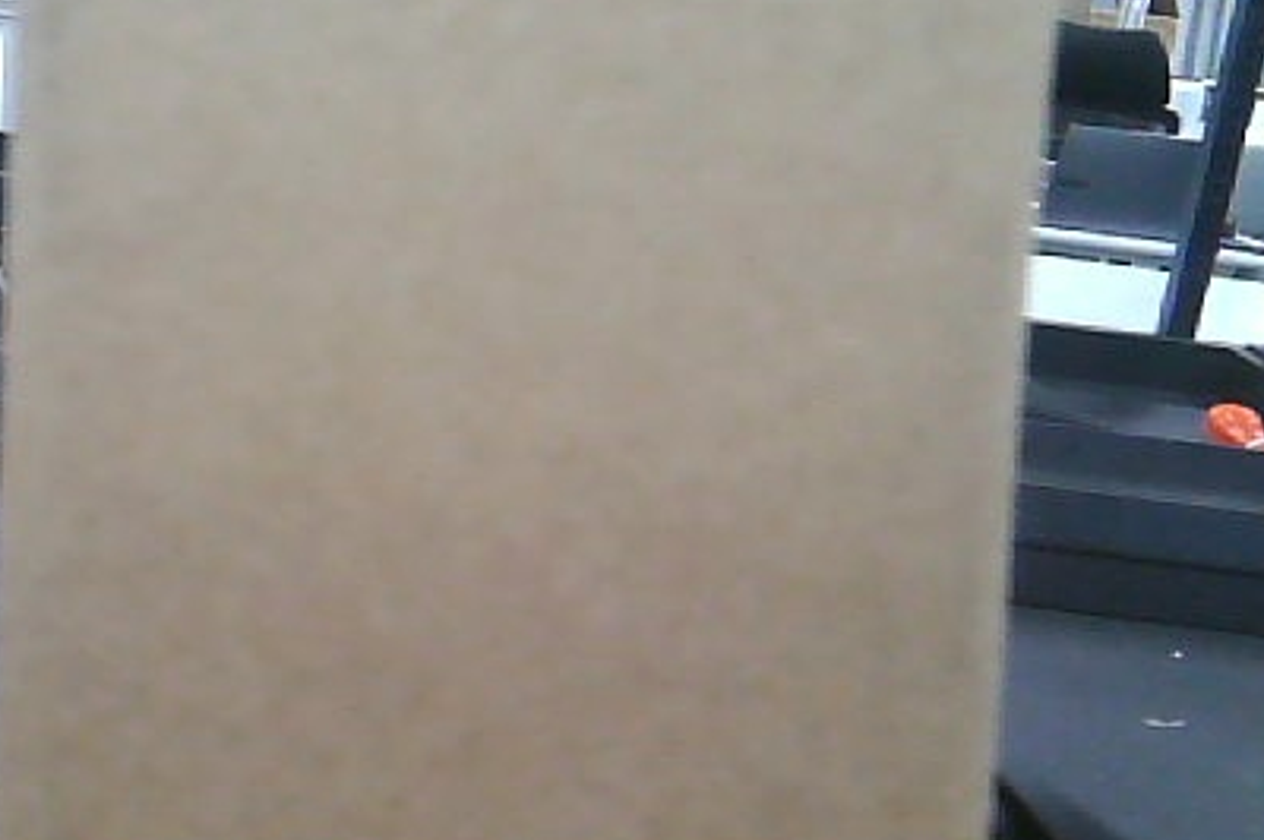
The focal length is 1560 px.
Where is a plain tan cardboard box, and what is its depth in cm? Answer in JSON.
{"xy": [519, 263], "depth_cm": 8.6}
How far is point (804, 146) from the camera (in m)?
0.09
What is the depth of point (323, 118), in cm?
8.6
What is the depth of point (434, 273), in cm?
8.6
